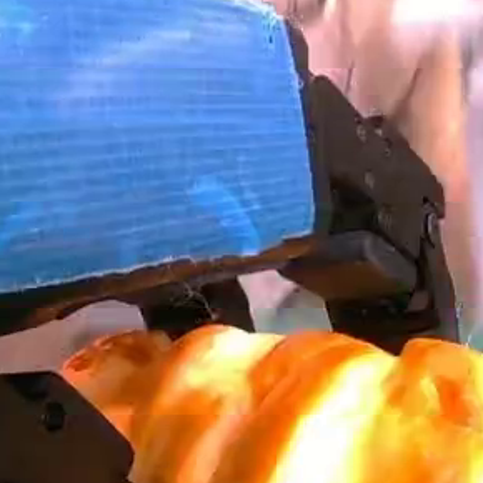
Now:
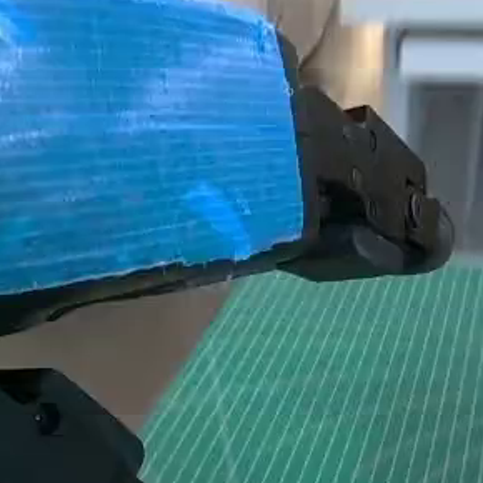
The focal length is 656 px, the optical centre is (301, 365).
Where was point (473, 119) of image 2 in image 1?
out of view
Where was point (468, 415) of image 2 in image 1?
out of view
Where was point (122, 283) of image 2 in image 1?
on the gripper
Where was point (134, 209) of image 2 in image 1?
on the gripper
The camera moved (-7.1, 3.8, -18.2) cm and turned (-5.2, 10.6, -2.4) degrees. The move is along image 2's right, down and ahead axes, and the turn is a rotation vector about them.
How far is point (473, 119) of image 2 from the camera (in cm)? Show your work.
Same point in image 1: out of view, so can't triangulate
Depth ≈ 139.8 cm
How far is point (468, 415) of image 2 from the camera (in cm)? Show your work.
Same point in image 1: out of view, so can't triangulate
Depth ≈ 39.6 cm
